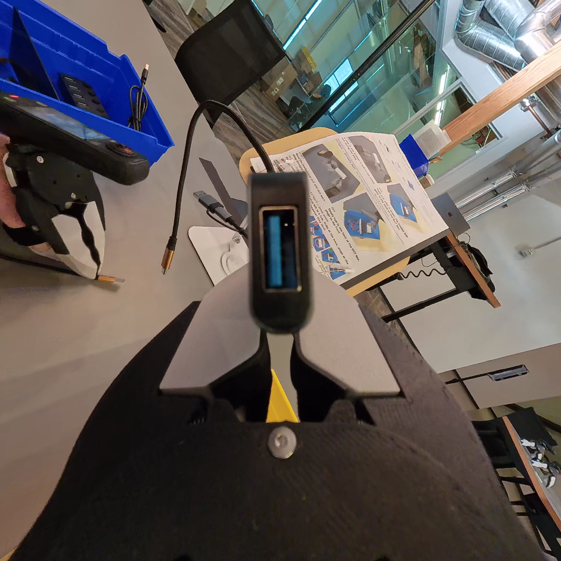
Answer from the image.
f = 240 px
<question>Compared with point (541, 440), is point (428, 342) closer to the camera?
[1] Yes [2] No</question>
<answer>2</answer>
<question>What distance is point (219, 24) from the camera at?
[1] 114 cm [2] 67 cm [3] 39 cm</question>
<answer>1</answer>
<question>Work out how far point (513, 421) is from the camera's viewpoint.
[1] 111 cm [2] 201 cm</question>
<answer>2</answer>
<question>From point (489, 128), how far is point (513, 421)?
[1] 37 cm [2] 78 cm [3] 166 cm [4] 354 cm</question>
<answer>4</answer>
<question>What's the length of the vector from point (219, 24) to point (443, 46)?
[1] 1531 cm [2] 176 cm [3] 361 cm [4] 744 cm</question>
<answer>3</answer>
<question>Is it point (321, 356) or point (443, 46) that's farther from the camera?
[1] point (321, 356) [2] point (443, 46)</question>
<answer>2</answer>
